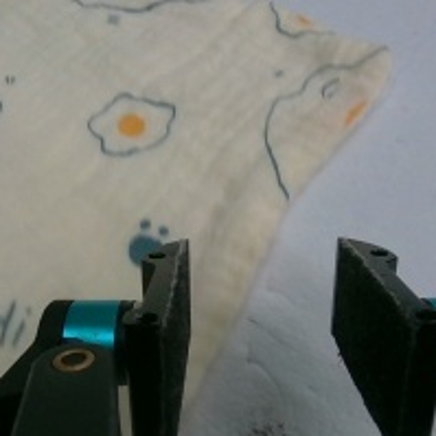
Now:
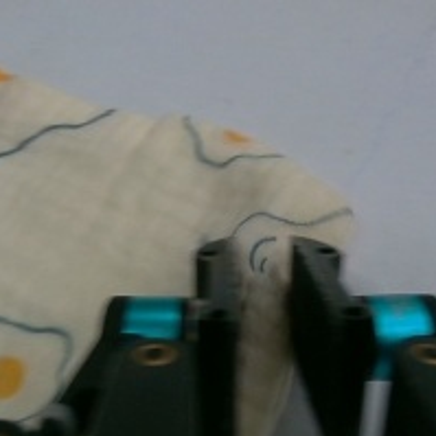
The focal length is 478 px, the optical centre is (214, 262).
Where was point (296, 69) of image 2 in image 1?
out of view
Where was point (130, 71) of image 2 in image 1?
out of view
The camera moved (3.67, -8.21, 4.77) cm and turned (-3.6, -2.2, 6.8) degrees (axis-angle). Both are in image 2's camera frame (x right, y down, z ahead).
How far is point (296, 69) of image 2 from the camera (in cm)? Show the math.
Same point in image 1: out of view, so can't triangulate
Depth ≈ 14.5 cm
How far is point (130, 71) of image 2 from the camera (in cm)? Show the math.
Same point in image 1: out of view, so can't triangulate
Depth ≈ 14.9 cm
